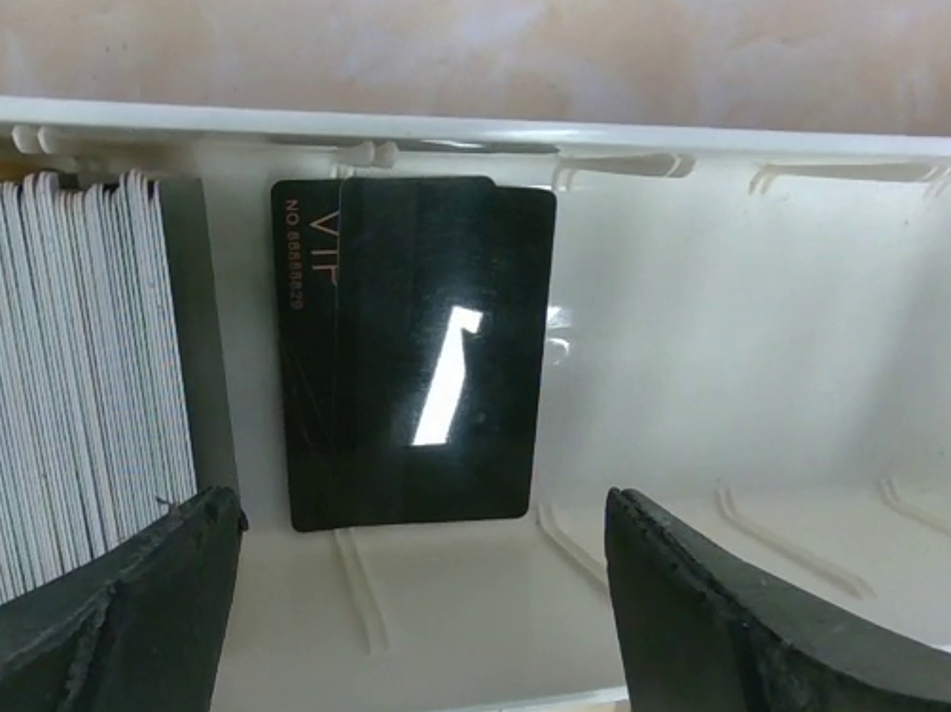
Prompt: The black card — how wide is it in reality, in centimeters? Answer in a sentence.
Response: The black card measures 6.6 centimeters across.

